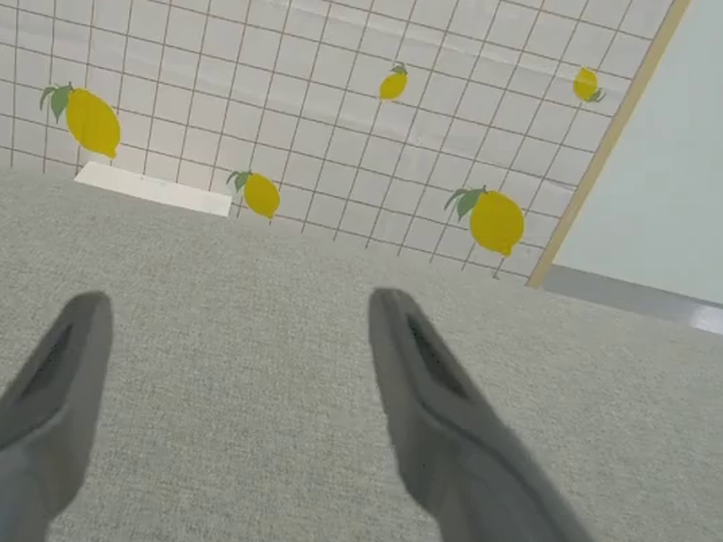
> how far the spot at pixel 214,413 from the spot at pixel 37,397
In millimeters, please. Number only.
194
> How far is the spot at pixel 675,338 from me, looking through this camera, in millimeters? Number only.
487
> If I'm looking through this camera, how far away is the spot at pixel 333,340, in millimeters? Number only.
338
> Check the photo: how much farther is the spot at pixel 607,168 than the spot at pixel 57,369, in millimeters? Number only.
1089
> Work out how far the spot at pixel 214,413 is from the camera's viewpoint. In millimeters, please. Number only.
269
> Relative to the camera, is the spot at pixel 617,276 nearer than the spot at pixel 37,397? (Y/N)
N.
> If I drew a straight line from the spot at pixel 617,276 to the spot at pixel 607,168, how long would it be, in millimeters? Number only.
217
